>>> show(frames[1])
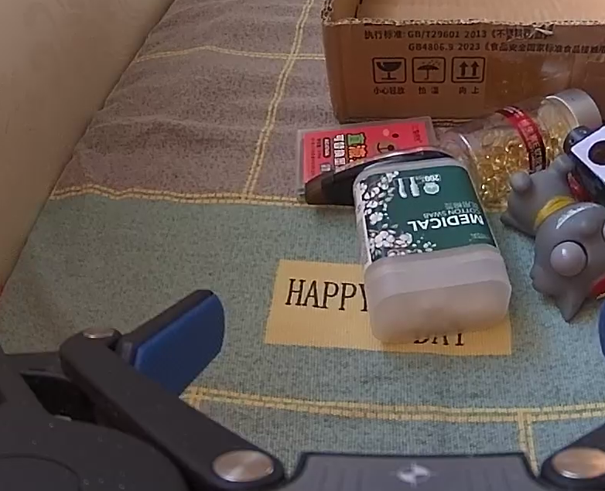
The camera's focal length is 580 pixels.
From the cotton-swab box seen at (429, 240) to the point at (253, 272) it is 10 cm.
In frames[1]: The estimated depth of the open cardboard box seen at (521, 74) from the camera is 32 cm.
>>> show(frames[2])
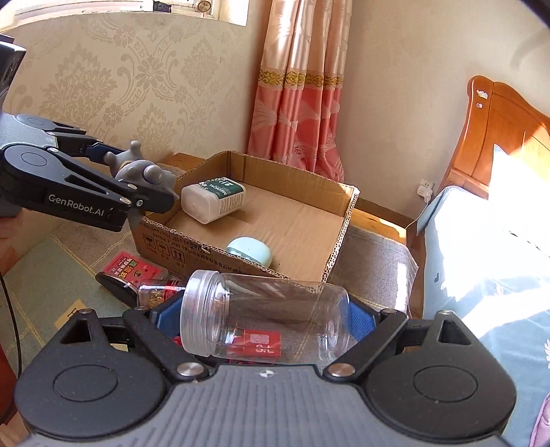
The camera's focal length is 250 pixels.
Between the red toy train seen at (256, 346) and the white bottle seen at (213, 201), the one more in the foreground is the red toy train.
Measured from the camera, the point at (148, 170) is 18 cm away.
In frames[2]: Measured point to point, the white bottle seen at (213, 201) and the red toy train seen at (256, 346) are 26 cm apart.
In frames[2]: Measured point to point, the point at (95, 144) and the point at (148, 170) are 8 cm apart.
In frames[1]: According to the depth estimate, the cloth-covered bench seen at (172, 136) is 38 cm from the camera.
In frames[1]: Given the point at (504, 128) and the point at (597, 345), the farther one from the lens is the point at (504, 128).
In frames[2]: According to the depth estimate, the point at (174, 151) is 61 cm from the camera.
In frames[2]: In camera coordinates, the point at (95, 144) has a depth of 19 cm.
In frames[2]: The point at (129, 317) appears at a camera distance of 8 cm.
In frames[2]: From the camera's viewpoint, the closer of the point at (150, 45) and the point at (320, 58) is the point at (150, 45).
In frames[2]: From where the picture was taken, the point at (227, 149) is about 86 cm away.
